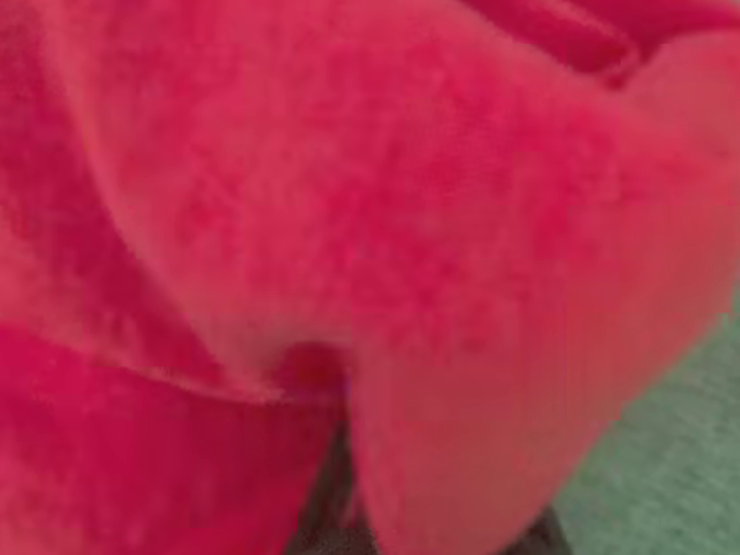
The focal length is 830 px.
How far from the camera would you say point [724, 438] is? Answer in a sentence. It's 0.092 m away.
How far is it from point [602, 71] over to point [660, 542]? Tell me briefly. Roughly 0.054 m.
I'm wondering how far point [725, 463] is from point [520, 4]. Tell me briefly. Looks like 0.056 m.
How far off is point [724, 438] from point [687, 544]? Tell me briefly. About 0.013 m.
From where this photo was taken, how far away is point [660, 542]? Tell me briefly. 0.096 m, roughly.
